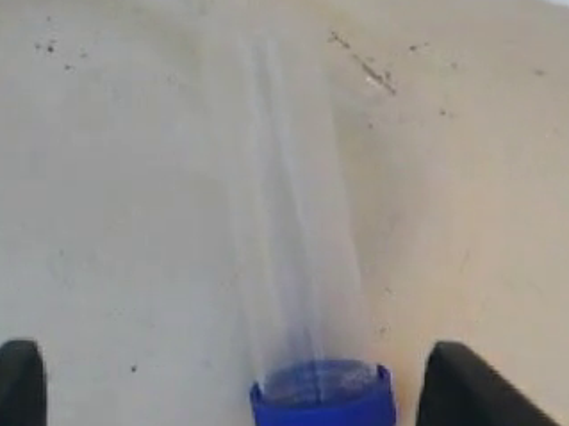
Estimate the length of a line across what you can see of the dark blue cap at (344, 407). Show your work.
Actual span ≈ 3.3 cm
Opposite edges: (255, 420), (394, 400)
Apparent span = √((394 - 255)² + (420 - 400)²) = 140 px
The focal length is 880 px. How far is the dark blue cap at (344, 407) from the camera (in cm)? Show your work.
Depth = focal length × actual span / apparent span = 880 × 3.3 / 140 = 20.7 cm
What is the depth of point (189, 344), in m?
0.220
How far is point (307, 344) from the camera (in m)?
0.221
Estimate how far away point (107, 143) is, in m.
0.214
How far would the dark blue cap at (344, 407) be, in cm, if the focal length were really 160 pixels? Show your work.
Depth = focal length × actual span / apparent span = 160 × 3.3 / 140 = 3.8 cm
